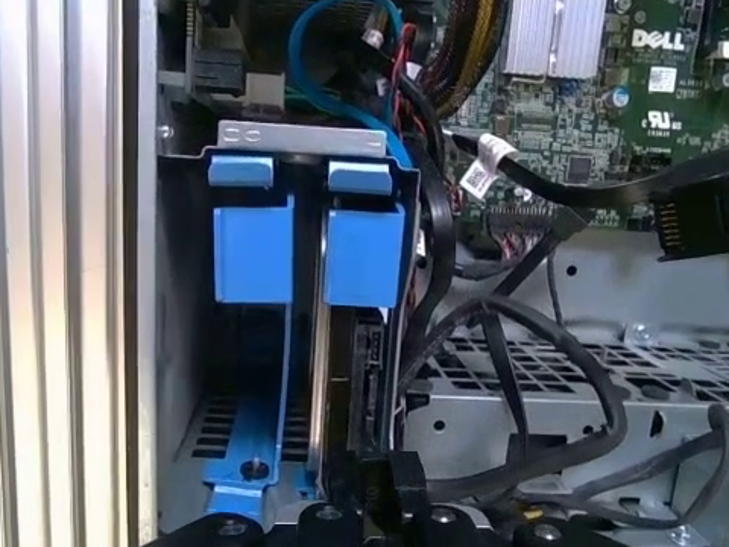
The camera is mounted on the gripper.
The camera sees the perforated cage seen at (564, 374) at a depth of 10.8 inches.
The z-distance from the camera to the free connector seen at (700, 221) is 4.5 inches.
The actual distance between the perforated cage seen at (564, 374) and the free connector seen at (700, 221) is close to 6.7 inches.
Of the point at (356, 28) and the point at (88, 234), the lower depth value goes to the point at (356, 28).
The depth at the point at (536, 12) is 11.0 inches.
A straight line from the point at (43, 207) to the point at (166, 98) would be 7.3 inches long.
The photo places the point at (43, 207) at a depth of 11.7 inches.
